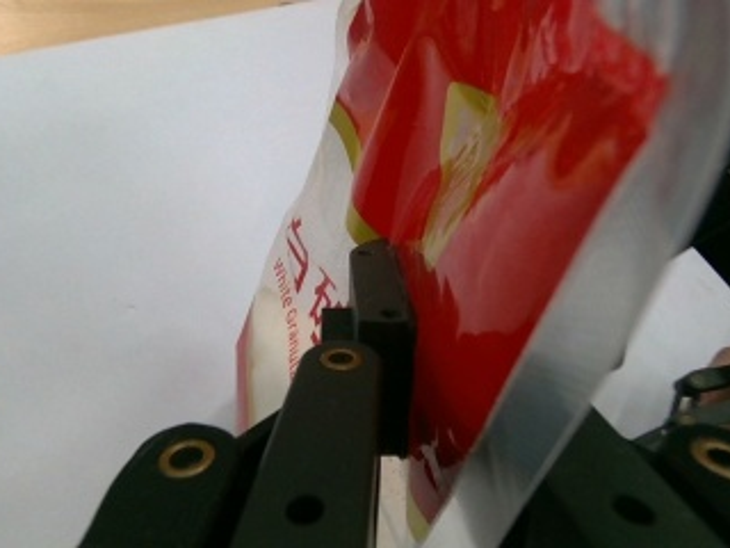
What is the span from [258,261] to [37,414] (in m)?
0.131

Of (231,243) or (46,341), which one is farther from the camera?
(231,243)

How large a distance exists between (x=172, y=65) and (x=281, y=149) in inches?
3.57

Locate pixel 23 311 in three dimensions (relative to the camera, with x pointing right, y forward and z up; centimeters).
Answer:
(-15.3, 21.3, -1.7)

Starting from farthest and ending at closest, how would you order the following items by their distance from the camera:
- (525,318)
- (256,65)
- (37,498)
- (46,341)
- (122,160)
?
(256,65) > (122,160) > (46,341) > (37,498) > (525,318)

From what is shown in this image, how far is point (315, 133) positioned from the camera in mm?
356

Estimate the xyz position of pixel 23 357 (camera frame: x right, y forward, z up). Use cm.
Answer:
(-14.7, 20.5, -3.6)

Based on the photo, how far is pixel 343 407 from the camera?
0.065 m

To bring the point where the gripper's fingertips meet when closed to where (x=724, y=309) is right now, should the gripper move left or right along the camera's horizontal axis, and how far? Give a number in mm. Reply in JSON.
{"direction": "right", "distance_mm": 363}

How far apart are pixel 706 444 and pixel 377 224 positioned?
0.291ft

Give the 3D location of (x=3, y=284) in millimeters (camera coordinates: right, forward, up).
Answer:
(-163, 214, -5)

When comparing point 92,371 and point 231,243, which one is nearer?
point 92,371

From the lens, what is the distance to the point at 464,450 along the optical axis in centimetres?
7.2

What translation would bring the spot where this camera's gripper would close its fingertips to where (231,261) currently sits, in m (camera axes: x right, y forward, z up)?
(-0.081, 0.162, 0.013)

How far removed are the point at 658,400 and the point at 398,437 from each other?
0.392 metres

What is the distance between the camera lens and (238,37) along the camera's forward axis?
1.195ft

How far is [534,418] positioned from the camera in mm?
61

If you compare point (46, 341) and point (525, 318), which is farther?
point (46, 341)

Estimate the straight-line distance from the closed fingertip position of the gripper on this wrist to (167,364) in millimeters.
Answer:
160

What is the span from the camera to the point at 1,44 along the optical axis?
284 millimetres

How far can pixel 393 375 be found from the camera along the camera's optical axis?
87 mm

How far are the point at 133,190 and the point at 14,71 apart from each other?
0.316ft

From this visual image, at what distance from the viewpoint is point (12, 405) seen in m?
0.195

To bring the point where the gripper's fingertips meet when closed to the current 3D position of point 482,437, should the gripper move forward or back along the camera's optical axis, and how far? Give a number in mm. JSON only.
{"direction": "back", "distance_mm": 44}

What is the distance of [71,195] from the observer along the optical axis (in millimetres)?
249

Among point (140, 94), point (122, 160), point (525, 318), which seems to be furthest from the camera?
point (140, 94)

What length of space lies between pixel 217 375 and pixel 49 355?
7.5 cm
